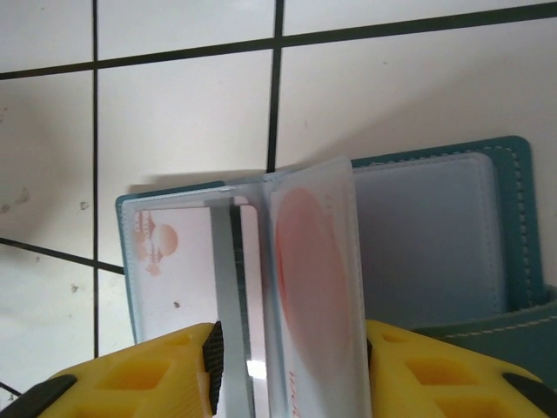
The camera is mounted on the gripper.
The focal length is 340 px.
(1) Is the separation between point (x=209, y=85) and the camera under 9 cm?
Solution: no
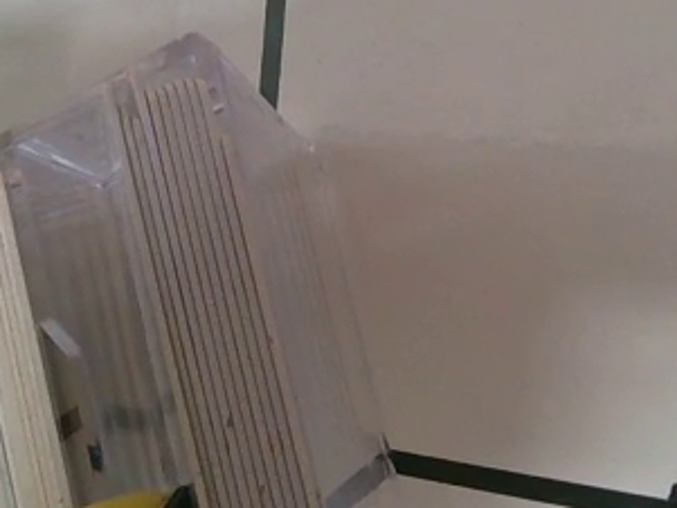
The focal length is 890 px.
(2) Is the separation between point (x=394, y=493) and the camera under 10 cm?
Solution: no
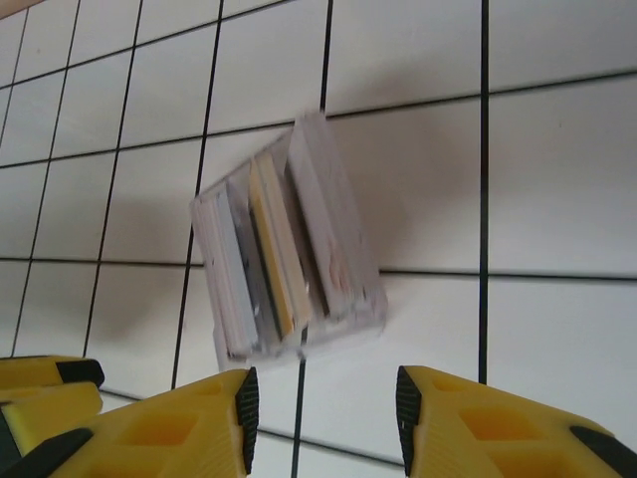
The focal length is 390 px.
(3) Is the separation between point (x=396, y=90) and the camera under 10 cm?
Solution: no
